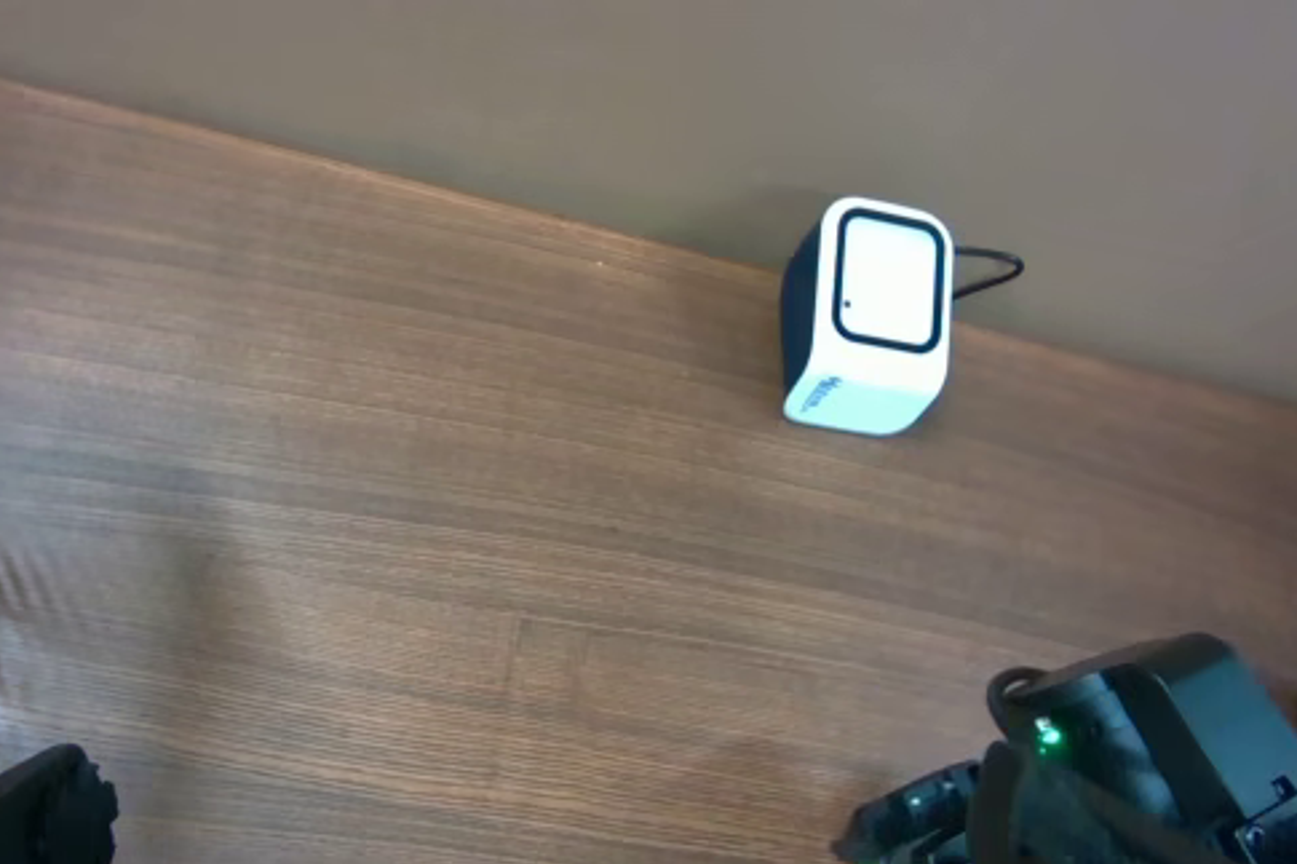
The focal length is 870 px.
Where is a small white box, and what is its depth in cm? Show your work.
Pixel: (867, 284)
Edge pixels: (860, 431), (871, 201)
Apparent span = sqrt((871 - 860)^2 + (431 - 201)^2) = 230 px
Actual span ≈ 13.9 cm
Depth = focal length * actual span / apparent span = 870 * 13.9 / 230 = 52.6 cm
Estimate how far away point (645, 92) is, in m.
0.510
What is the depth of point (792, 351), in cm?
54.4
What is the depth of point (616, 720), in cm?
45.1
